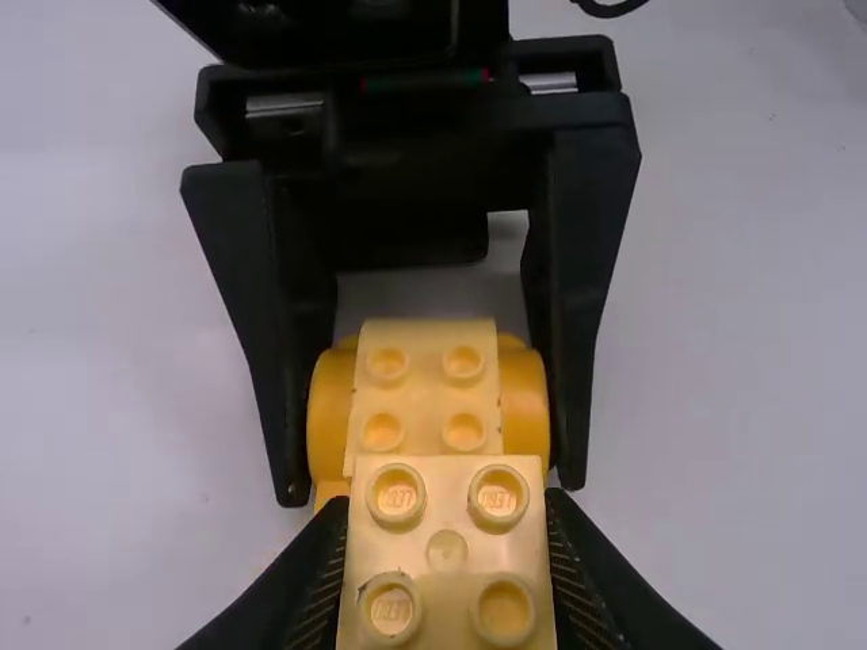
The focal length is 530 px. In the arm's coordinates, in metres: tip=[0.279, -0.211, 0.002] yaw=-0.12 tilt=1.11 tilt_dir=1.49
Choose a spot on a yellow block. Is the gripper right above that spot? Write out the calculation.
Yellow block: at (447, 596)
Where the gripper would land: (447, 522)
Error right in the picture ≈ 0.001 m
Error up in the picture ≈ -0.013 m
Picture right, in the arm's axes = (cos(yaw), sin(yaw)) = (cos(-0.12), sin(-0.12)) = (0.993, -0.120)
Picture up, in the arm's axes = (-sin(yaw), cos(yaw)) = (0.120, 0.993)
Move = error right × picture right + error up × picture up = 0.001 × (0.993, -0.120) + (-0.013) × (0.120, 0.993) = (-0.001, -0.013) m
New position = tip + move = (0.279, -0.211) + (-0.001, -0.013) = (0.278, -0.224) m
Distance to move = √((-0.001)² + (-0.013)²) = 0.013 m
Lined up (within 0.02 m)? 0.013 < 0.02, so yes
